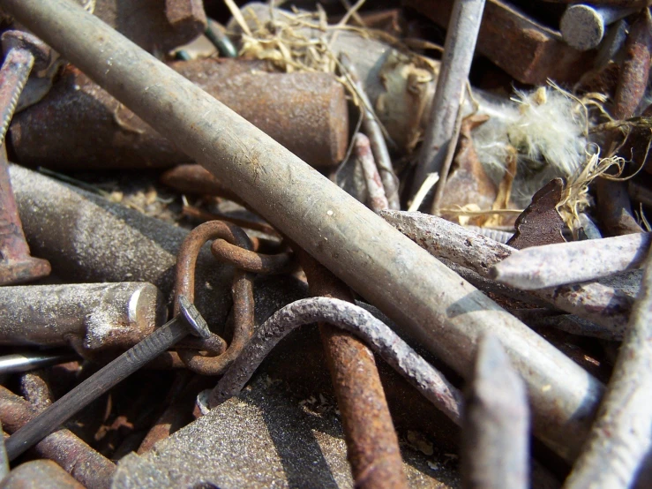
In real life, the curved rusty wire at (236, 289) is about 2.8 cm long.
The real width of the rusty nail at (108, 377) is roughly 0.3 cm.
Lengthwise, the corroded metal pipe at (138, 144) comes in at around 7.9 cm.
